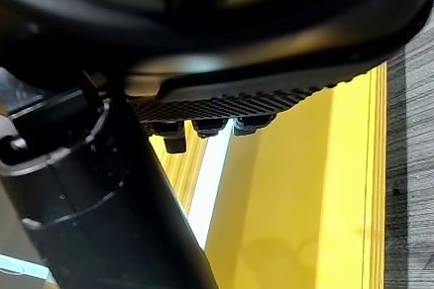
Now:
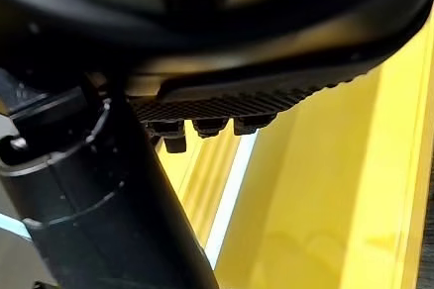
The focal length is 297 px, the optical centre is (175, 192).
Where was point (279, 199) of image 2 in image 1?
[253, 206]
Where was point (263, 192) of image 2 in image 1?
[237, 201]
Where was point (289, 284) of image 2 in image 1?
[269, 288]
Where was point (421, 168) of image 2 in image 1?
[378, 166]
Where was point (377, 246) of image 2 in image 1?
[345, 243]
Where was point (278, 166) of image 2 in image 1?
[250, 175]
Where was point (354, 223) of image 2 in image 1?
[323, 223]
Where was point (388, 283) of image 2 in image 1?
[359, 277]
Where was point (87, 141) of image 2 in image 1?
on the gripper
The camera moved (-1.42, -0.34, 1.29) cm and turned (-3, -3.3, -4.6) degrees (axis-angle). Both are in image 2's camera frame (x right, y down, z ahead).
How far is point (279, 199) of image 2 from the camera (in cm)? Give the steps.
Same point in image 1: (253, 206)
Lens distortion: small
Corrected for the turn = (253, 206) rotated by (3, 3.3, 4.6) degrees = (271, 198)
Shift in x = 271 − 279 = -8 px, too small to triangulate
Depth by eye ≈ 66.1 cm
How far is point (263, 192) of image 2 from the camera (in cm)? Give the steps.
Same point in image 1: (237, 201)
Lens distortion: small
Corrected for the turn = (237, 201) rotated by (3, 3.3, 4.6) degrees = (255, 191)
Shift in x = 255 − 263 = -8 px, too small to triangulate
Depth by eye ≈ 70.7 cm
